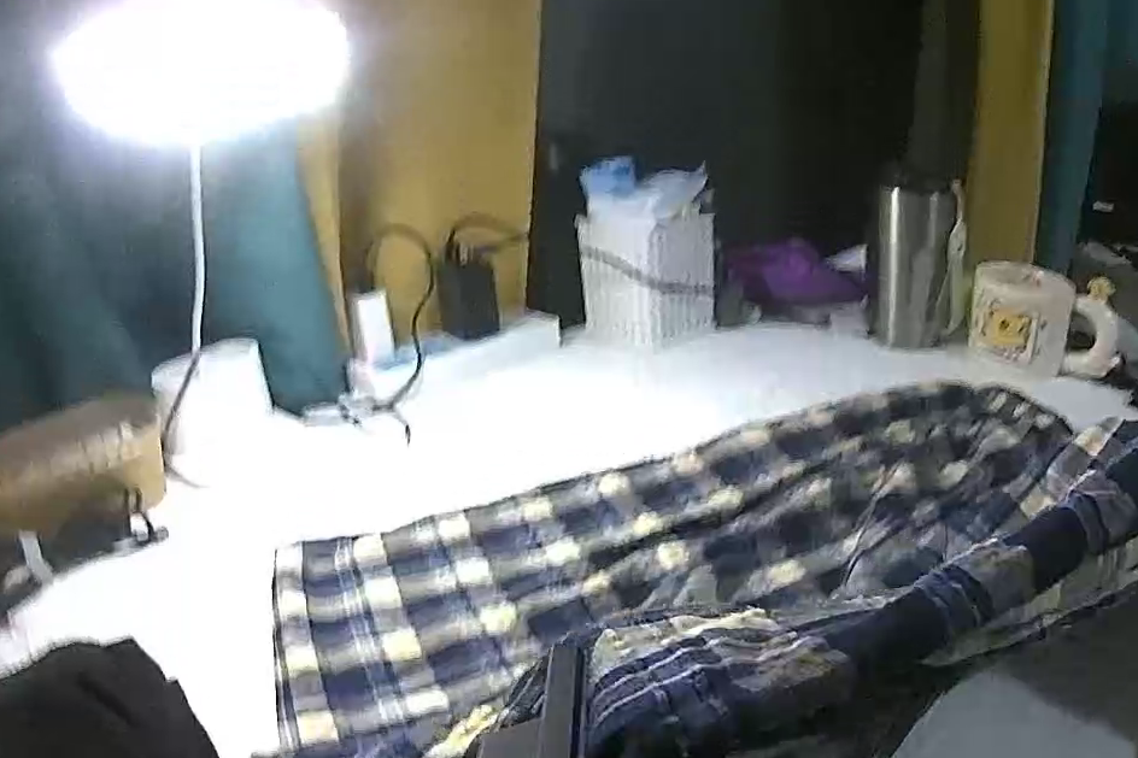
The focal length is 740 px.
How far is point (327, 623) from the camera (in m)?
0.337
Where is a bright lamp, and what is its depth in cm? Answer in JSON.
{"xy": [203, 57], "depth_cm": 30.9}
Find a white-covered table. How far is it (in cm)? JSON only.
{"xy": [389, 454], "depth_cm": 50.6}
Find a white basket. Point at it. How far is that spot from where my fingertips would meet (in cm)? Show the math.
Where the fingertips would meet: at (597, 667), depth ≈ 13.1 cm
White basket: at (649, 274), depth ≈ 61.8 cm
Ahead = object depth − fingertip depth = 61.8 − 13.1 = 48.7 cm
Right of the fingertips ≈ 4.3 cm
Down from the fingertips ≈ -20.8 cm
Straight-line distance = √(ahead² + right² + down²) = √(48.7² + 4.3² + (-20.8)²) = 53.1 cm
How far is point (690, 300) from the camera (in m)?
0.656
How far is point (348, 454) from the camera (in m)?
0.508
